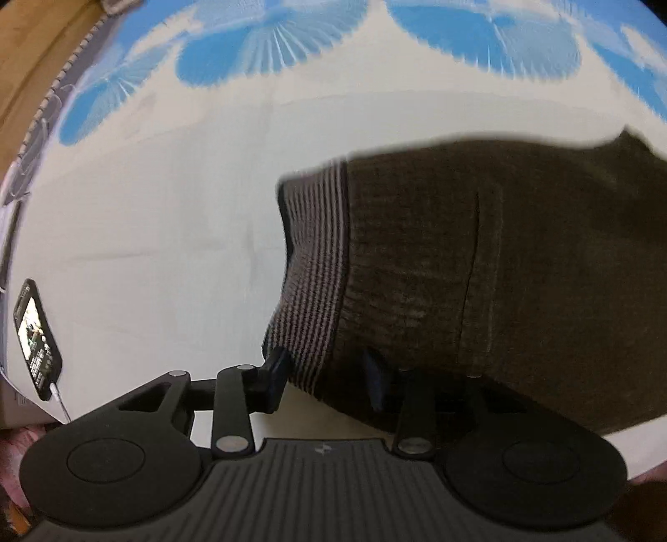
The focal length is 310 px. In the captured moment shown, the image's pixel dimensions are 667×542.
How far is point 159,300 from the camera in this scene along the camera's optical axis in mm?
240

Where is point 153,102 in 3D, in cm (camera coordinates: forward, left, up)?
(30.3, 22.0, 22.6)

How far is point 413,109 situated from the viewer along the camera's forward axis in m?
0.231

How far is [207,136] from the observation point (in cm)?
26.6

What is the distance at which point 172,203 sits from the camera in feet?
0.844

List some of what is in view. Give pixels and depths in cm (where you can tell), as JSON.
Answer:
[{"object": "sheet", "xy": [146, 208], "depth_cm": 26.4}, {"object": "phone", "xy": [35, 338]}]

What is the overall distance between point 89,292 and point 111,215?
0.087 metres

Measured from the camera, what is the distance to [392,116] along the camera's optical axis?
0.765 ft

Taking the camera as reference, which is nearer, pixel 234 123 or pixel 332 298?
pixel 332 298

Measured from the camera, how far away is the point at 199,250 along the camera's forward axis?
0.240m

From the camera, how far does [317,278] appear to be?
0.135m

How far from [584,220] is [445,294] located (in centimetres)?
12.0

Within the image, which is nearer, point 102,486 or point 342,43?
point 102,486

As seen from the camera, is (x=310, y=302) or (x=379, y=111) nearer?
(x=310, y=302)

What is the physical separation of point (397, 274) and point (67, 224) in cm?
40.8

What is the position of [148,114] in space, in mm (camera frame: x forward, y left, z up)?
(299, 219, 204)

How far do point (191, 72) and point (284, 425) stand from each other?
39.9 centimetres

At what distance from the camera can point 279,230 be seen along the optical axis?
0.755 ft
